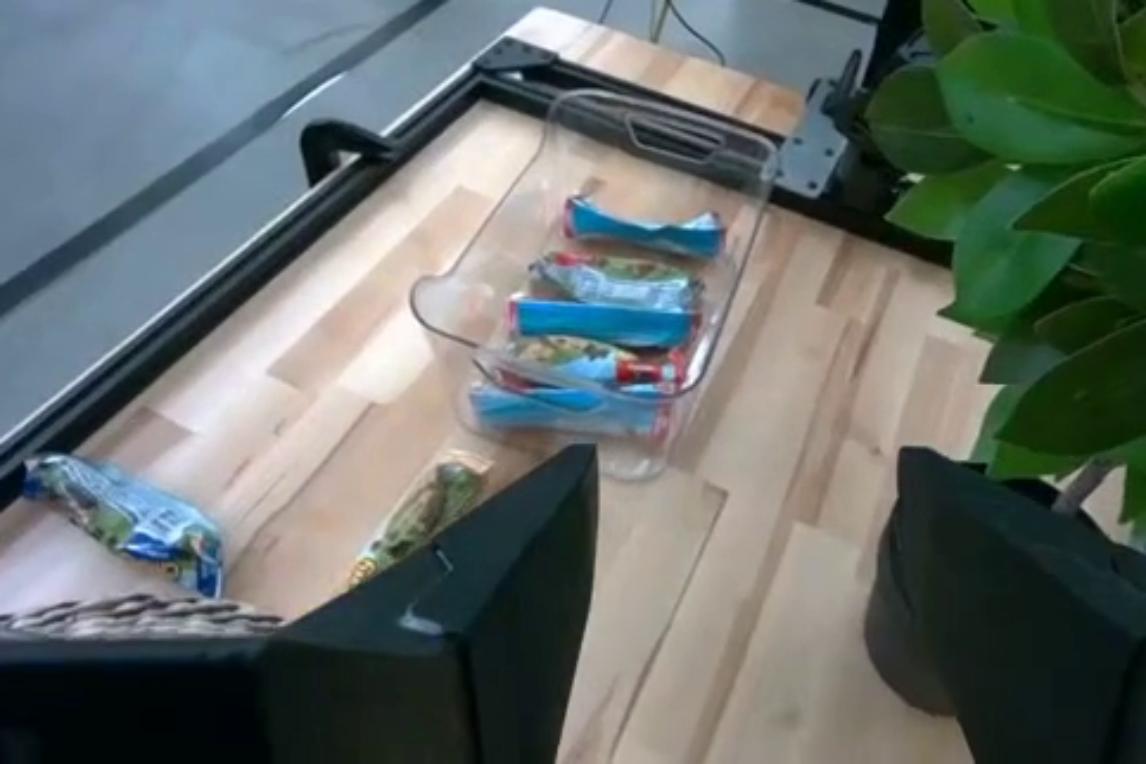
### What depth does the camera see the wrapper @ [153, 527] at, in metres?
Approx. 0.406 metres.

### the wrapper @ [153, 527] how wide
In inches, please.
Approx. 1.5 inches.

